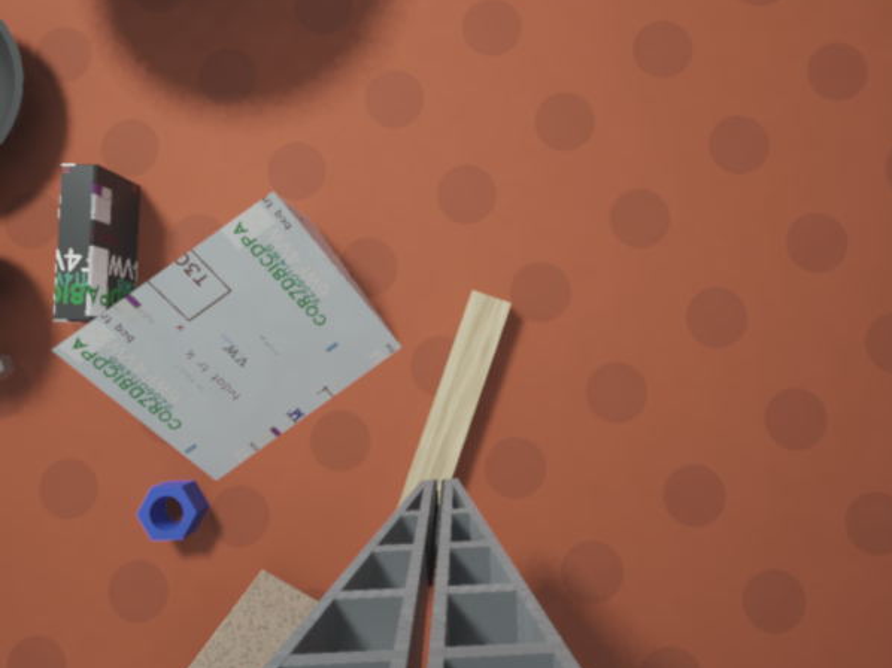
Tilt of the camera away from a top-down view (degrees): 5
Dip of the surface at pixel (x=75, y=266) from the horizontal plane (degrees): 0
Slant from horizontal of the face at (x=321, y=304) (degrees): 32
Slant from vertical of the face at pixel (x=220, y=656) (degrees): 35
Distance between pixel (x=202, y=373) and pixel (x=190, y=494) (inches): 2
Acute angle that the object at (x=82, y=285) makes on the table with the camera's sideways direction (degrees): 89
